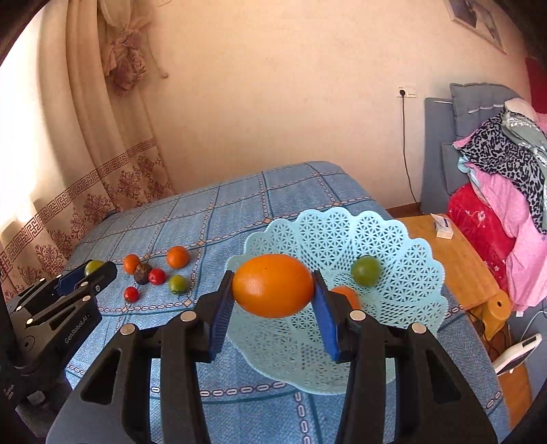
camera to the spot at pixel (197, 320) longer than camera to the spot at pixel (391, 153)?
no
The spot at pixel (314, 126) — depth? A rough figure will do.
Estimated at 107 cm.
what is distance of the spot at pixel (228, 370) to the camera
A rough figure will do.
Depth: 17 cm.
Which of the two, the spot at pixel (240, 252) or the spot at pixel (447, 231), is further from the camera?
The spot at pixel (447, 231) lies farther out.
